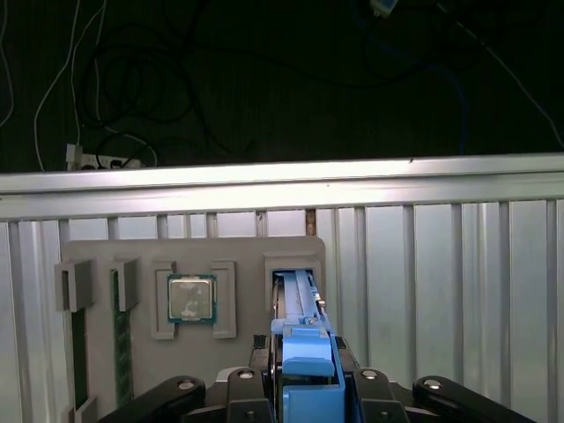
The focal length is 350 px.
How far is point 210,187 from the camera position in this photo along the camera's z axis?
11.04 inches

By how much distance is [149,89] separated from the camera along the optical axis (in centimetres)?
109.0

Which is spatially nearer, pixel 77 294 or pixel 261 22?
pixel 77 294

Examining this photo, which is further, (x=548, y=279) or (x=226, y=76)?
(x=226, y=76)

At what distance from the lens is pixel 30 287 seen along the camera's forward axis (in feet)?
0.92

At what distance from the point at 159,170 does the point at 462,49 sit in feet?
3.87

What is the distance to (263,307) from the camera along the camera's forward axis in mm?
275

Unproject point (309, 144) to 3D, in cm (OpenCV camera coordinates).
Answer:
(8.7, -22.8, 110.5)

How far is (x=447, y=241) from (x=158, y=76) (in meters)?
1.06

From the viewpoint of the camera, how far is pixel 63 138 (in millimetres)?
1094

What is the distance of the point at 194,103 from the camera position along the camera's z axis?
1093 mm

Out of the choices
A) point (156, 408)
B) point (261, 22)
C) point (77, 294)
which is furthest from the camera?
point (261, 22)

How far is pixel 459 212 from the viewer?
285 mm

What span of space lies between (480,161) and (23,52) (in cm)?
135.6

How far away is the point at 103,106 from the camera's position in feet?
3.58

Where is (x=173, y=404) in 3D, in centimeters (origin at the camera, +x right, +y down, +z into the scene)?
(-3.0, 5.2, 9.4)

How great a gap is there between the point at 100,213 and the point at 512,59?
132.3 cm

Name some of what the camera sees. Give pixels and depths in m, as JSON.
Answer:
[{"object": "grey tray", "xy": [238, 256], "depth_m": 0.273}, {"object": "chip", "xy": [191, 298], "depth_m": 0.262}, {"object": "disk", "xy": [303, 340], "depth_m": 0.127}, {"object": "green memory stick", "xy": [122, 335], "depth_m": 0.259}, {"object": "ribbed metal table", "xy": [441, 263], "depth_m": 0.287}]
